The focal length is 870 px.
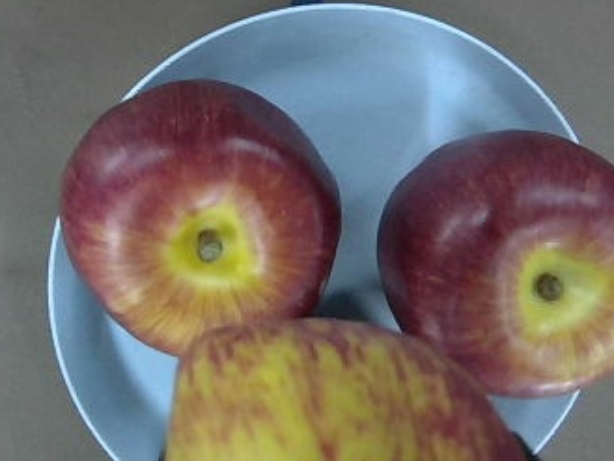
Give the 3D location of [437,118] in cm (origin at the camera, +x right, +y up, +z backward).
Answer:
(4.3, 3.7, -28.6)

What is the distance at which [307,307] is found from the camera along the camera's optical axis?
23.8cm

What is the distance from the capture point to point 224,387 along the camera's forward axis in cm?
11.9

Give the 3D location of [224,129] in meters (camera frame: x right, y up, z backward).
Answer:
(-0.021, 0.026, -0.221)

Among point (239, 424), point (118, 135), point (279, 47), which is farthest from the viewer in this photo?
point (279, 47)

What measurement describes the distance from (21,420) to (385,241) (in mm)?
144

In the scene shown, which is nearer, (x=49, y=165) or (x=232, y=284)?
(x=232, y=284)

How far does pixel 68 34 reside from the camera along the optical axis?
27.3 centimetres

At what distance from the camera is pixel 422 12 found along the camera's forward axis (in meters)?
0.283

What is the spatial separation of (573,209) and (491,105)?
0.205ft

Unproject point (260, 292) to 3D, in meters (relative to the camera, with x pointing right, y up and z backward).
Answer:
(-0.012, -0.016, -0.228)

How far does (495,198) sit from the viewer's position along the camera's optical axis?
23.3cm

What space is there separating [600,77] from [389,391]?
211mm

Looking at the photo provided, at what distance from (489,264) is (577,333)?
0.031 meters

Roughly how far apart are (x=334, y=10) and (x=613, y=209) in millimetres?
99

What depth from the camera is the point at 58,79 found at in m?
0.276

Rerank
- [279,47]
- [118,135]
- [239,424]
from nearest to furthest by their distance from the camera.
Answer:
[239,424] < [118,135] < [279,47]

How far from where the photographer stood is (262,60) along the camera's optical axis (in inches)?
10.57

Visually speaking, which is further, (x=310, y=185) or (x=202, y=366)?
(x=310, y=185)

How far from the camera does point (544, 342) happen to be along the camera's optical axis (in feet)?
0.783

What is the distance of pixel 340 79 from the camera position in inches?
10.96

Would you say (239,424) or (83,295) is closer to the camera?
(239,424)

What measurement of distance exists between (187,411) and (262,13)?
182 mm
